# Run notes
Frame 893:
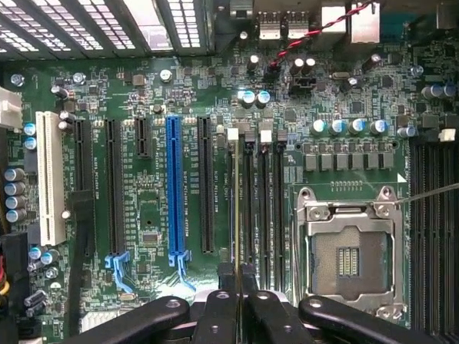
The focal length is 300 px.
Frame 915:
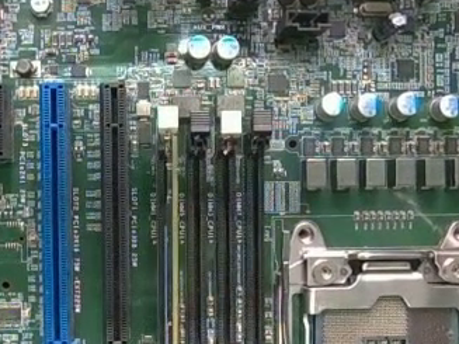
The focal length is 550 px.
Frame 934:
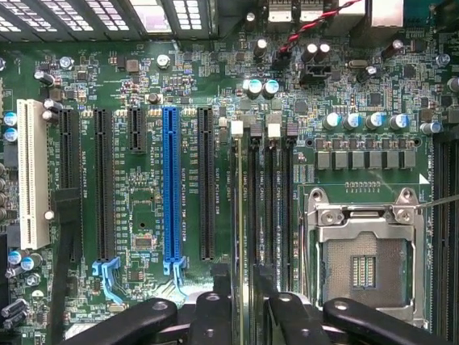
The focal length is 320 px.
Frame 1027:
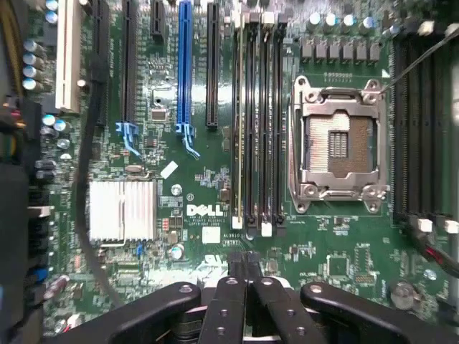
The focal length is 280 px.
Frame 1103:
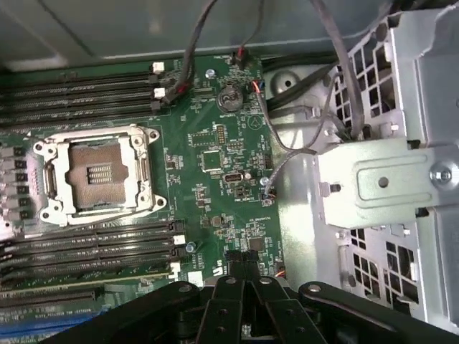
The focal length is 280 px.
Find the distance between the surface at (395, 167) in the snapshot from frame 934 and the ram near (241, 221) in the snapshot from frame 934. Best guess: 97 mm.
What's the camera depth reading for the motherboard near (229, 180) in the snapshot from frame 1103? Approximately 223 mm.
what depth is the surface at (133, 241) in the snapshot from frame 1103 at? Roughly 229 mm from the viewpoint.
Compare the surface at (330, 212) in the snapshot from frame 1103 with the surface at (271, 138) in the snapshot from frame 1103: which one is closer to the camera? Going with the surface at (330, 212) in the snapshot from frame 1103.
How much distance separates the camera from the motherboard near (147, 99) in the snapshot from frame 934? Around 192 mm.
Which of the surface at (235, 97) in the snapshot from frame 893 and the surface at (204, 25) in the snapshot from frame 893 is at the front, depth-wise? Closer: the surface at (204, 25) in the snapshot from frame 893
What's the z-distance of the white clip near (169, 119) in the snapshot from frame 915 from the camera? Around 178 mm.
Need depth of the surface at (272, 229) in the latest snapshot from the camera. It's 237 mm away.
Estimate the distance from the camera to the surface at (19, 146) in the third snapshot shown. Its depth is about 177 mm.
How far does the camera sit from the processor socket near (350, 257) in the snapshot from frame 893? The camera is 206 mm from the processor socket near (350, 257) in the snapshot from frame 893.
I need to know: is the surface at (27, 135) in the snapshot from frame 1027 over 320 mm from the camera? Nope.
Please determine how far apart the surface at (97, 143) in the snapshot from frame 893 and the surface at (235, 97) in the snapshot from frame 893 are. 98 mm or so.
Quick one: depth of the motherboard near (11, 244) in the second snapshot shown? About 187 mm.
